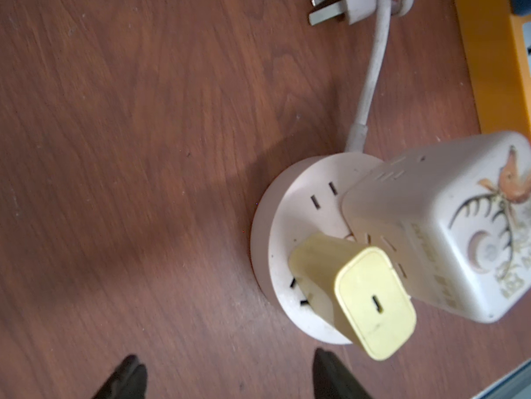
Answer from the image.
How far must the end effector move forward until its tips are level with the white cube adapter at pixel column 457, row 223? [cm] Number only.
2.8
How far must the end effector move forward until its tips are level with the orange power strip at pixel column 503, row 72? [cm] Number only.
14.7
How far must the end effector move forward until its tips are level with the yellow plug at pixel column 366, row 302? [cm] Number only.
2.3
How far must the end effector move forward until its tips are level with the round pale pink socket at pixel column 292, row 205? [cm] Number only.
7.2
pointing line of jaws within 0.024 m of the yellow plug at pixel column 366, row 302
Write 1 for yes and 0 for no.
0
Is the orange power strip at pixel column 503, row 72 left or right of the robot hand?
right
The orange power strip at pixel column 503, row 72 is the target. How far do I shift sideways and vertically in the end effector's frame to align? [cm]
18.0 to the right and 6.6 up
